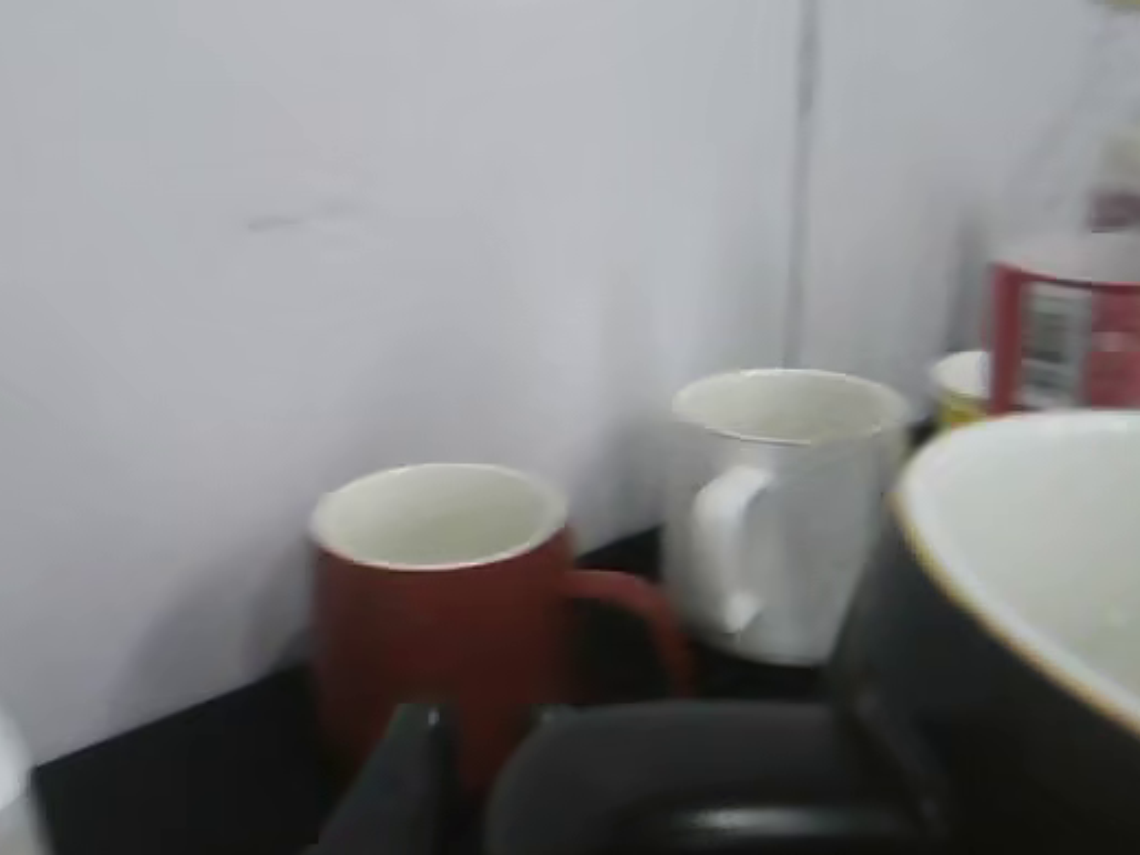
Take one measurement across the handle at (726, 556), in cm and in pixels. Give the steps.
True size ~ 5.8 cm
Opposite edges: (722, 629), (733, 469)
Apparent size = sqrt((733 - 722)**2 + (629 - 469)**2) = 160 px
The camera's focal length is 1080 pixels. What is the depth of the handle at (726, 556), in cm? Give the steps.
Distance from the camera = focal length * true size / apparent size = 1080 * 5.8 / 160 = 39.1 cm
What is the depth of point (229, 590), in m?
0.396
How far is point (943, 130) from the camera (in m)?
0.564
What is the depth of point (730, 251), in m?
0.500
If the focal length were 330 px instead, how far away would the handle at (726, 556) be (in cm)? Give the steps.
Distance from the camera = focal length * true size / apparent size = 330 * 5.8 / 160 = 12.0 cm
